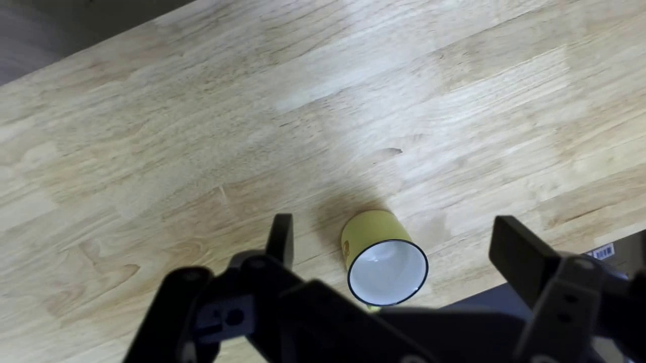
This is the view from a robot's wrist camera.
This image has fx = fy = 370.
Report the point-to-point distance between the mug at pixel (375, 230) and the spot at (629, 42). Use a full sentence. The mug at pixel (375, 230) and the spot at (629, 42) sit about 37.4 centimeters from each other.
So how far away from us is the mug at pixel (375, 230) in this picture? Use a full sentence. The mug at pixel (375, 230) lies at roughly 43.3 centimeters from the camera.
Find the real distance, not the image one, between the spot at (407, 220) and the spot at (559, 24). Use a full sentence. A straight line from the spot at (407, 220) to the spot at (559, 24) would be 29.0 centimeters long.
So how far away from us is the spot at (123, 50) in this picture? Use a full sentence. The scene depth at the spot at (123, 50) is 38.0 centimeters.
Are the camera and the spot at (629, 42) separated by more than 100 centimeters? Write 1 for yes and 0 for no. 0
